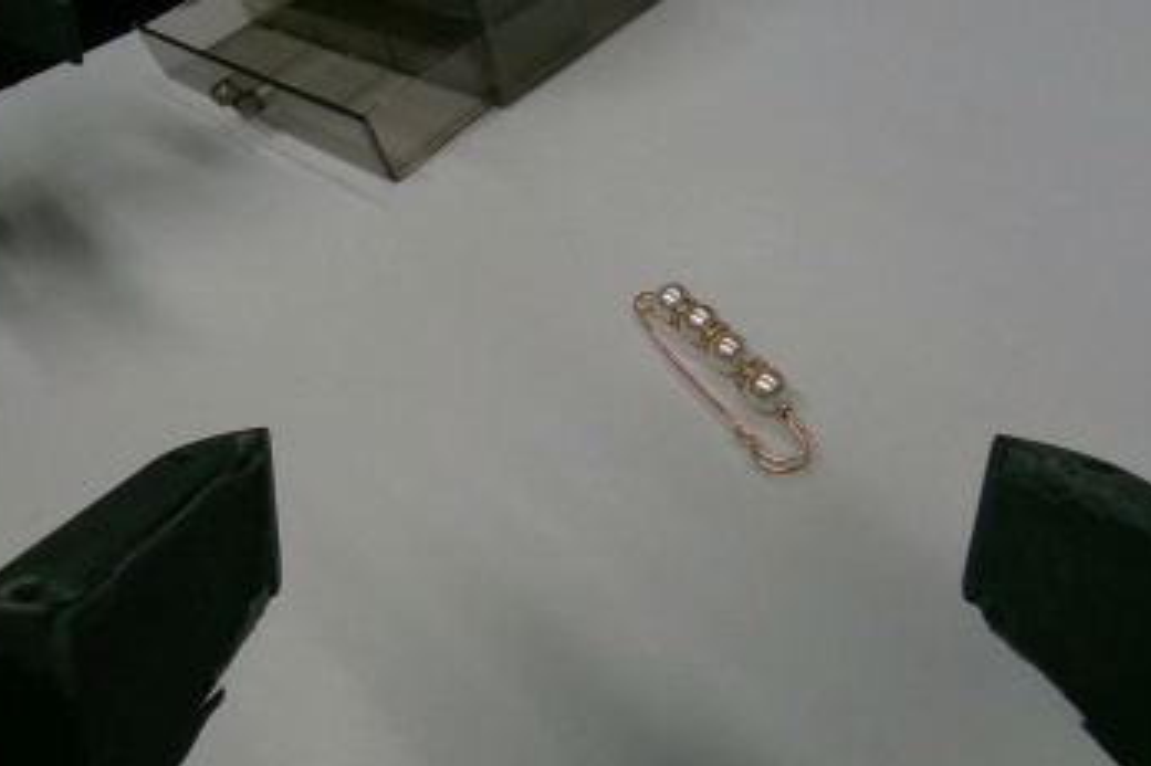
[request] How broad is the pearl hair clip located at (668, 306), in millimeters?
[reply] 18 millimeters
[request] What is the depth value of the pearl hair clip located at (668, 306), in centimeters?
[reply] It's 21.6 centimeters away.
